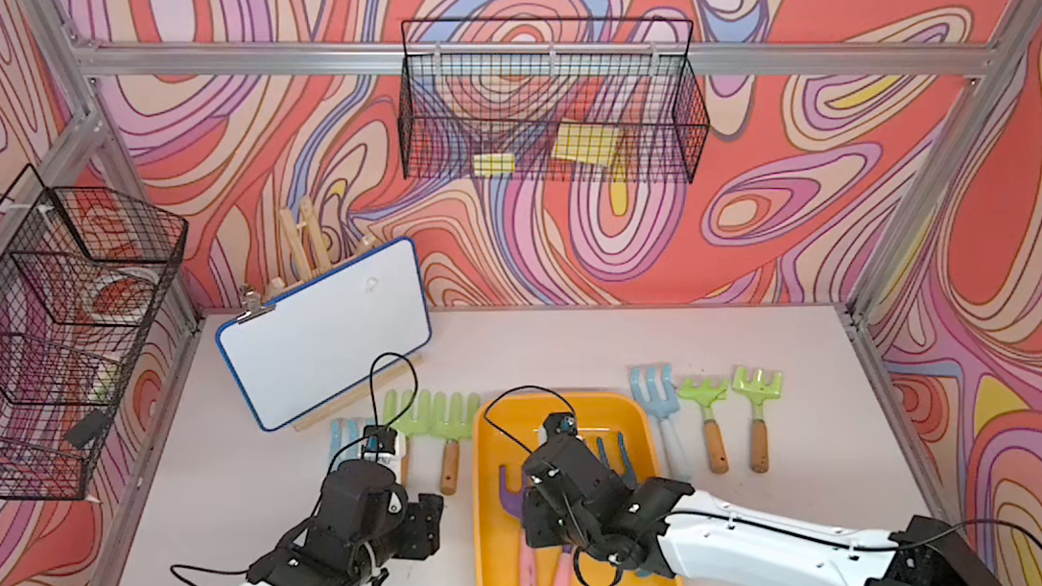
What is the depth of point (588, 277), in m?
1.22
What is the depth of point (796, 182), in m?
1.09
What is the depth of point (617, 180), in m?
1.09
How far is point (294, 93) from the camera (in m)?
0.97
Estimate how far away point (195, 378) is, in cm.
115.2
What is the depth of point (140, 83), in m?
0.95
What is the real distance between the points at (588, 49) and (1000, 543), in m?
0.85
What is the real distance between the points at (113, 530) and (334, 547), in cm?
55.3
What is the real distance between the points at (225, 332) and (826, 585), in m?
0.72
